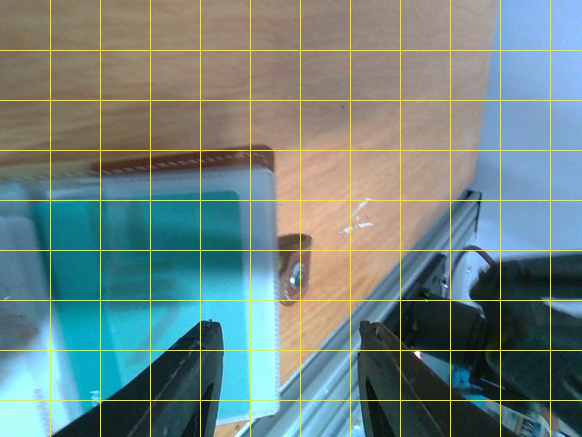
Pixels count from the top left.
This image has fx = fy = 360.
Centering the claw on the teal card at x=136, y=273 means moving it 4 cm to the left and 1 cm up.
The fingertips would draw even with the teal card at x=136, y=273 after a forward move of 1 cm.
